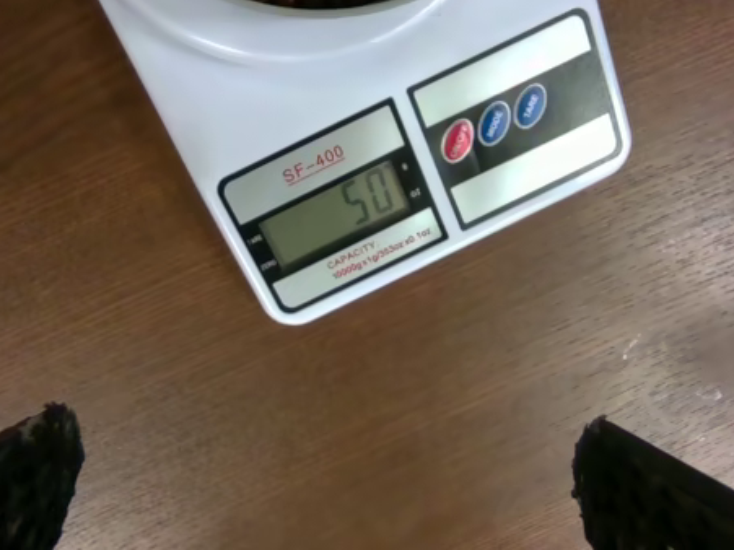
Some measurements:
(1) Find the true width of the grey display. (in cm) Tell me briefly.
Solution: 1.8 cm wide.
(2) wondering how long the grey display is
(in cm) Tell me briefly.
Solution: Maybe 5.1 cm.
